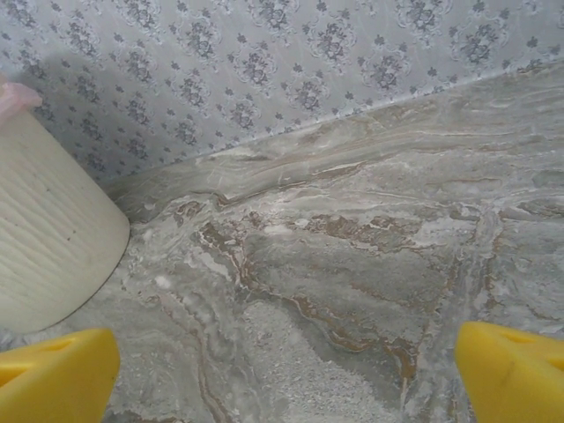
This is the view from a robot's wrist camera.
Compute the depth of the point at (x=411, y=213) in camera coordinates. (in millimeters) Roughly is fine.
343
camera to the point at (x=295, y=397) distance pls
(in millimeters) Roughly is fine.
270
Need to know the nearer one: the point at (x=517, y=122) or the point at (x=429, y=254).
point at (x=429, y=254)
